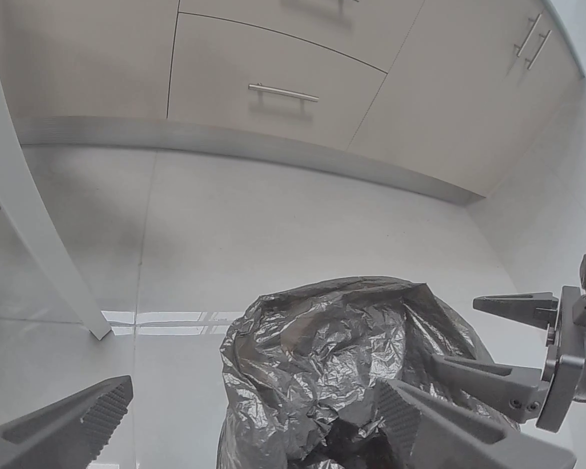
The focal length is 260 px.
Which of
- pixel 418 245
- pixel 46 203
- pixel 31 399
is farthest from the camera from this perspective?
pixel 418 245

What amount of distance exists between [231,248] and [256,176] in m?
0.256

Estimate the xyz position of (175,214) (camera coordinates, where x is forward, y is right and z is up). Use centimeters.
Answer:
(48.3, -23.2, 4.2)

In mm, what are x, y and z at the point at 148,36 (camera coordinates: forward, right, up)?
(360, -243, 367)

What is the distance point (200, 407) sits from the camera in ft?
0.934

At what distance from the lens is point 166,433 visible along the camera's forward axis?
0.244m

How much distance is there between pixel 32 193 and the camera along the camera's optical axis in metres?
0.117

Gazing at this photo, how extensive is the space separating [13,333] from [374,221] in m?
0.823

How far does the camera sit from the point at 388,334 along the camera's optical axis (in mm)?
168

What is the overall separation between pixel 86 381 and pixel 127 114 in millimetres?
510

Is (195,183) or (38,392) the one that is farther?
(195,183)

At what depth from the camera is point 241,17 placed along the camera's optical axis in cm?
38.9

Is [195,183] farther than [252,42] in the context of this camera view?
Yes

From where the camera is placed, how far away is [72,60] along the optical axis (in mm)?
329

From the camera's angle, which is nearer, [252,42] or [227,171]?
[252,42]

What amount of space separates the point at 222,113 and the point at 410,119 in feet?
1.585

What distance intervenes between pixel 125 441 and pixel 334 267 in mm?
478

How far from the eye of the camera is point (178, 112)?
495 mm

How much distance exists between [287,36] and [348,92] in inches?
7.47

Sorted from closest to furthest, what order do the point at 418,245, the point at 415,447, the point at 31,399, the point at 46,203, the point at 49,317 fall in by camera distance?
the point at 415,447 < the point at 31,399 < the point at 49,317 < the point at 46,203 < the point at 418,245

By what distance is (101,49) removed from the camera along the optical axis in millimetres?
341

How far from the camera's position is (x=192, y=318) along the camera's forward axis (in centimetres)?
36.4

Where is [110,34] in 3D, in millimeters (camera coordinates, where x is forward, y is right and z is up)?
(329, -306, 373)
